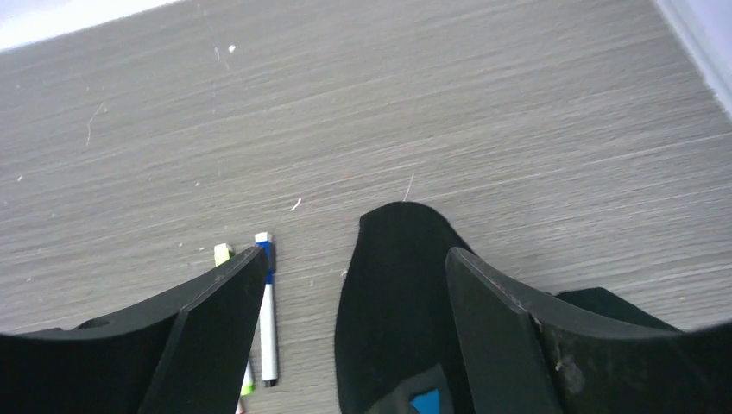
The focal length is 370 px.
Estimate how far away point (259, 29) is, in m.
0.404
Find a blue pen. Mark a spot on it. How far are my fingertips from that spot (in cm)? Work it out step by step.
Where the fingertips would meet: pixel (353, 257), depth ≈ 14.9 cm
Blue pen: pixel (262, 237), depth ≈ 29.3 cm
Ahead = object depth − fingertip depth = 29.3 − 14.9 = 14.4 cm
Right of the fingertips ≈ -7.4 cm
Down from the fingertips ≈ 0.2 cm
Distance = √(ahead² + right² + down²) = √(14.4² + (-7.4)² + 0.2²) = 16.2 cm
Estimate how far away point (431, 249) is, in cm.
24.0
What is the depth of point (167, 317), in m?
0.078
